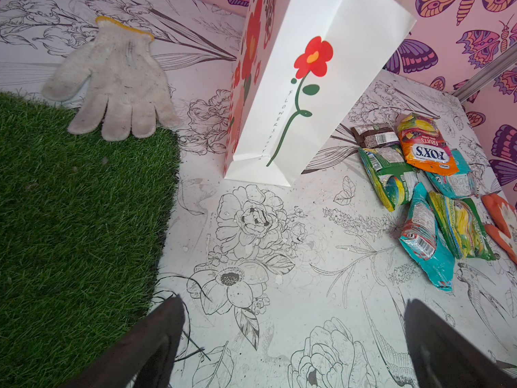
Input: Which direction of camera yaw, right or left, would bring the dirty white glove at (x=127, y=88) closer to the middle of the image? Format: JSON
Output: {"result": "left"}
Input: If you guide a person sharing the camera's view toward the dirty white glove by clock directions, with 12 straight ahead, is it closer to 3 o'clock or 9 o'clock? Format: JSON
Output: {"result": "9 o'clock"}
